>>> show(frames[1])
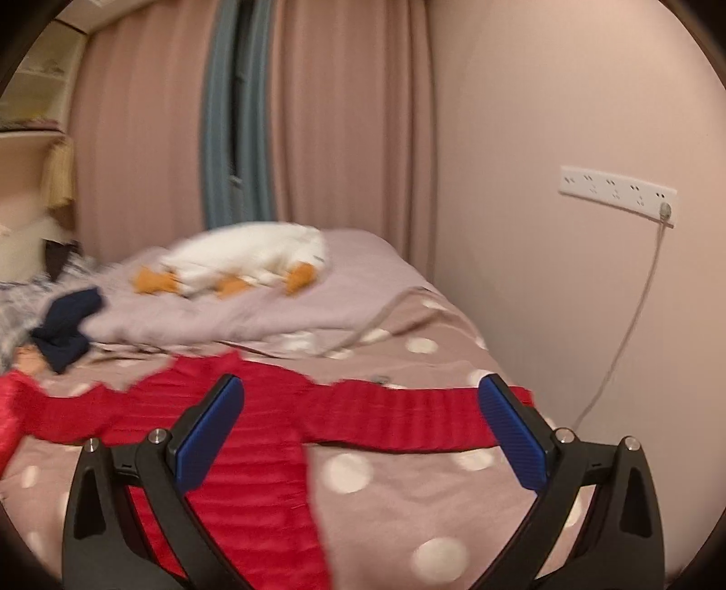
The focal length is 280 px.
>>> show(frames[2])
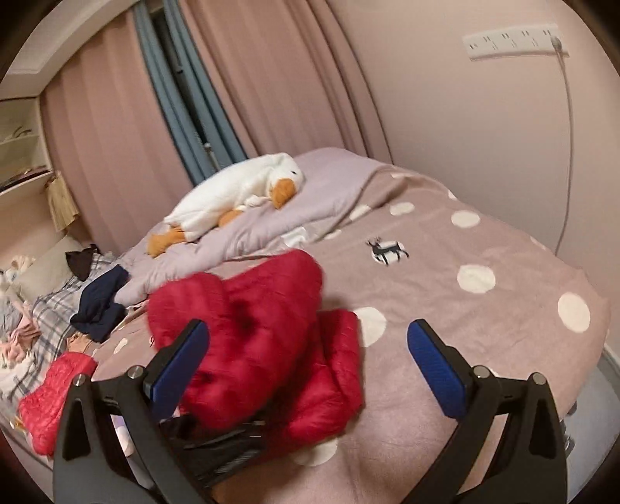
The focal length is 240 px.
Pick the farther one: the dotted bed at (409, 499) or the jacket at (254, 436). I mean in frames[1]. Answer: Looking at the dotted bed at (409, 499) and the jacket at (254, 436), the one further back is the jacket.
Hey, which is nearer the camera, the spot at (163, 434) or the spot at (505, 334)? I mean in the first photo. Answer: Measured from the camera, the closer of the spot at (163, 434) and the spot at (505, 334) is the spot at (163, 434).
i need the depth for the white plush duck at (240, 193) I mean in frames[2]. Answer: The white plush duck at (240, 193) appears at a camera distance of 81.2 centimetres.
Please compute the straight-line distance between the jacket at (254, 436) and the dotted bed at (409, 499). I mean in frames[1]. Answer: distance from the jacket at (254, 436) to the dotted bed at (409, 499) is roughly 23.9 centimetres
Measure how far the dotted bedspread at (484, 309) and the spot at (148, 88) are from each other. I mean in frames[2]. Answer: The spot at (148, 88) lies at a distance from the dotted bedspread at (484, 309) of about 183.6 centimetres.
